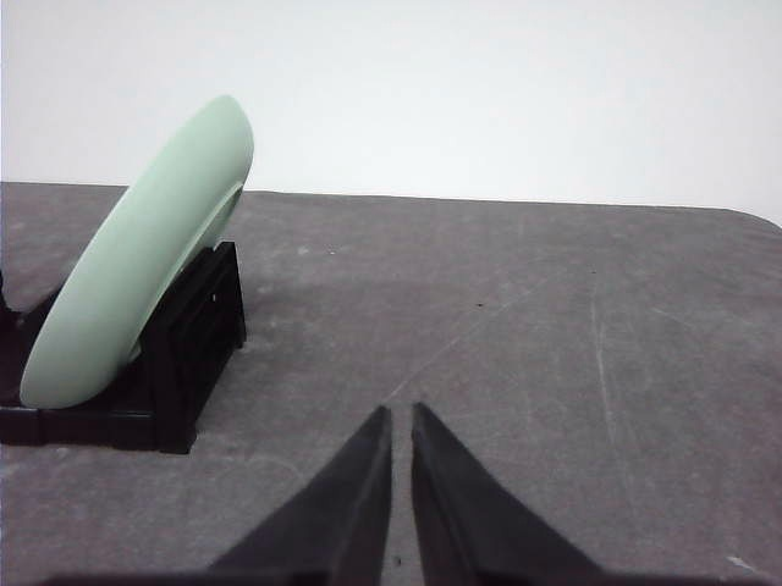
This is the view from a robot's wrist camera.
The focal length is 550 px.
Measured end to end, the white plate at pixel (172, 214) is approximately 6.8 inches.
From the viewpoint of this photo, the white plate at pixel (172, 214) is 9.3 inches away.
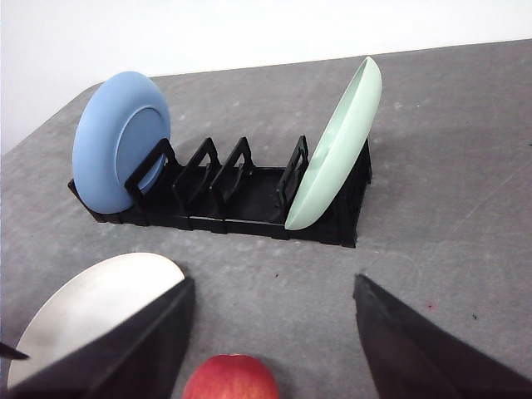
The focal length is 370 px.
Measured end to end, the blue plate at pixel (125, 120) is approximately 7.2 inches.
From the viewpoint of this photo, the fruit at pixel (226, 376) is 11.3 inches away.
